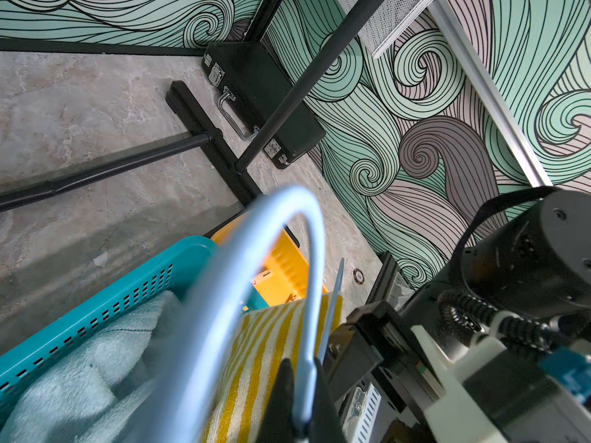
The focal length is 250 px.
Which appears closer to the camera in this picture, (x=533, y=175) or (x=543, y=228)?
(x=543, y=228)

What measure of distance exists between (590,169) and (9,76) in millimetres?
1011

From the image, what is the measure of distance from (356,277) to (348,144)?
36.1 cm

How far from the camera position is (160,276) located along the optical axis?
0.299 metres

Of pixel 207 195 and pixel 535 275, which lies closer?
pixel 535 275

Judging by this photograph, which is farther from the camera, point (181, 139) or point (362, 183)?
point (362, 183)

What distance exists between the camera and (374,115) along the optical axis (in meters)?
0.666

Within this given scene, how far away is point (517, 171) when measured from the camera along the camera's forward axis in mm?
561

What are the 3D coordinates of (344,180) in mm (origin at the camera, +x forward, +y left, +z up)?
(789, -156, 120)

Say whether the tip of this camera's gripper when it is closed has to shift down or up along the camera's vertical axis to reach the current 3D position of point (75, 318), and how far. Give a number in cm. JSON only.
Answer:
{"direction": "down", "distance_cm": 2.6}

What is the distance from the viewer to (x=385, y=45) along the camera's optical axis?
52.6 cm

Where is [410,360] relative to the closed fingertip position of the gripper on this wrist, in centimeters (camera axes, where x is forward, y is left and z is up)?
(6.4, -7.3, -3.2)

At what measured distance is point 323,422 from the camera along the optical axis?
2.45 inches

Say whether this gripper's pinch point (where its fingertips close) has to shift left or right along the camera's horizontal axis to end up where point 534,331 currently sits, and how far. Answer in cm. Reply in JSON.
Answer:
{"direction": "right", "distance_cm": 11.3}

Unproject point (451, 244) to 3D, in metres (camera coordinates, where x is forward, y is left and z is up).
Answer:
(0.706, -0.449, -0.064)

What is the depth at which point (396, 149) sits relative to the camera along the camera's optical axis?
2.211 ft

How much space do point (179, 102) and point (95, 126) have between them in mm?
148

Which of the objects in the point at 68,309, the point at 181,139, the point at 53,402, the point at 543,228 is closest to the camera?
the point at 543,228

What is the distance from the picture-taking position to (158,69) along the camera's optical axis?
1.690 feet

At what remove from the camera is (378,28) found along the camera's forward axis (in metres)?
0.517

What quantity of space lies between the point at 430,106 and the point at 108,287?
0.692m

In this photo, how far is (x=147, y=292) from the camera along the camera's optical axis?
29.6 cm

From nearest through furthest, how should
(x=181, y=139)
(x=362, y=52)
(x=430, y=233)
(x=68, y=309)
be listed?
(x=68, y=309)
(x=181, y=139)
(x=362, y=52)
(x=430, y=233)

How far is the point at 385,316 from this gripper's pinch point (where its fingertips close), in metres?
0.094

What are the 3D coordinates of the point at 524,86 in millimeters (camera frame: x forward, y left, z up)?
(499, -464, 255)

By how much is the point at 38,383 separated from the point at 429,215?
785mm

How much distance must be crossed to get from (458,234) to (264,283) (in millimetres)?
561
